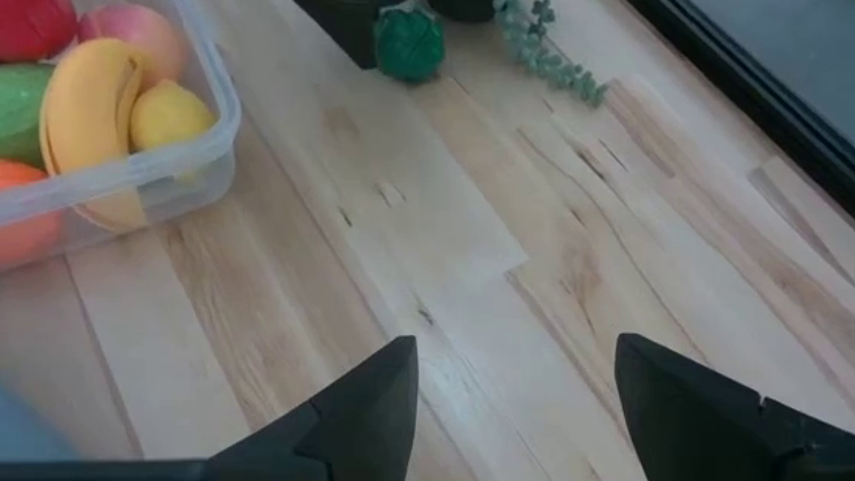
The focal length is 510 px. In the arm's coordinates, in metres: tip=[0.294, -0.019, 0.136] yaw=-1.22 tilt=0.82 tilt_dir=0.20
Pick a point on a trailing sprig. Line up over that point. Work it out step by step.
Trailing sprig: at (525, 30)
Where the gripper would land: (443, 441)
Error right in the picture ≈ 0.052 m
Error up in the picture ≈ 0.284 m
Picture right, in the arm's axes = (cos(yaw), sin(yaw)) = (cos(-1.22), sin(-1.22)) = (0.344, -0.939)
Picture up, in the arm's axes = (-sin(yaw), cos(yaw)) = (0.939, 0.344)
Move = error right × picture right + error up × picture up = 0.052 × (0.344, -0.939) + 0.284 × (0.939, 0.344) = (0.285, 0.049) m
Target = tip + move = (0.294, -0.019) + (0.285, 0.049) = (0.579, 0.030) m
Length of the move = √(0.285² + 0.049²) = 0.289 m
Lined up before the move (within 0.02 m)? 0.289 ≥ 0.02, so no
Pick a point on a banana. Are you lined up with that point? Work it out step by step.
Banana: at (90, 93)
Where the gripper would land: (443, 441)
Error right in the picture ≈ -0.179 m
Error up in the picture ≈ 0.148 m
Picture right, in the arm's axes = (cos(yaw), sin(yaw)) = (cos(-1.22), sin(-1.22)) = (0.344, -0.939)
Picture up, in the arm's axes = (-sin(yaw), cos(yaw)) = (0.939, 0.344)
Move = error right × picture right + error up × picture up = -0.179 × (0.344, -0.939) + 0.148 × (0.939, 0.344) = (0.077, 0.219) m
Target = tip + move = (0.294, -0.019) + (0.077, 0.219) = (0.371, 0.200) m
Length of the move = √(0.077² + 0.219²) = 0.232 m
Lined up (within 0.02 m)? 0.232 ≥ 0.02, so no
